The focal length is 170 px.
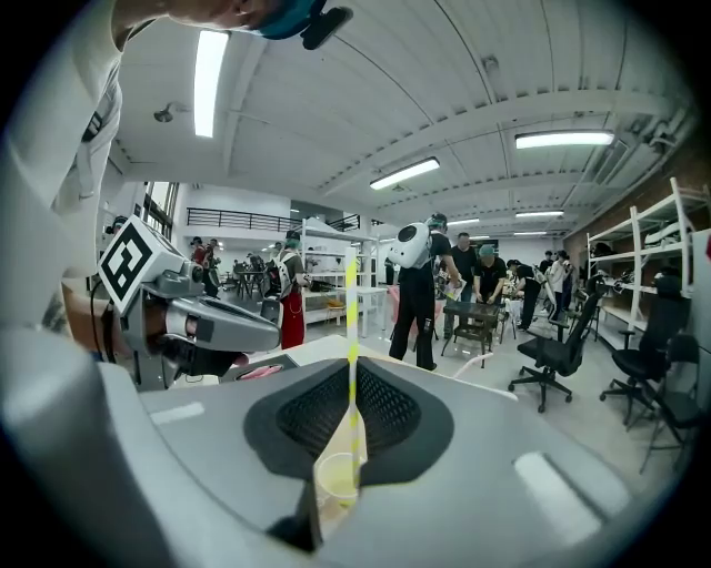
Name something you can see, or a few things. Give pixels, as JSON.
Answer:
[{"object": "thin yellow straw", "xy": [351, 323]}, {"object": "yellow cup", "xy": [334, 479]}]

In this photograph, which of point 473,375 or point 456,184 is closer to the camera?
point 473,375

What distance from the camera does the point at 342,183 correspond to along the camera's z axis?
2.966m

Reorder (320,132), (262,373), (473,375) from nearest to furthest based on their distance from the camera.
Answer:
1. (262,373)
2. (473,375)
3. (320,132)

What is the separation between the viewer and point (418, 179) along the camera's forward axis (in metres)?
2.997

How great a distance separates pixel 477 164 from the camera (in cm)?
219.1

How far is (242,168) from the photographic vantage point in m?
2.399

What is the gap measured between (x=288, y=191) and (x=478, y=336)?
167.36 inches

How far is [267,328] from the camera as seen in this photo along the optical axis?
155 millimetres

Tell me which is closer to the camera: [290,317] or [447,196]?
[290,317]

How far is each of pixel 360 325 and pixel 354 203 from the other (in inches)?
124.46

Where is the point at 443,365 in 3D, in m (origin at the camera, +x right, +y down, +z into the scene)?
(1.043, 1.013, 1.722)

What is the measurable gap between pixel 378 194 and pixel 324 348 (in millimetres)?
4040

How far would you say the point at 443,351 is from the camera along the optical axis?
1932 mm

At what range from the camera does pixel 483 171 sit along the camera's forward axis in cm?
233.0

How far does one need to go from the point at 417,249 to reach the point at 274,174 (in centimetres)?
311.3

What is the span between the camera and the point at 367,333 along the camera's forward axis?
9.241ft

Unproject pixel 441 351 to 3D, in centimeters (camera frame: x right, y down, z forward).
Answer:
(118.4, 98.2, 205.8)
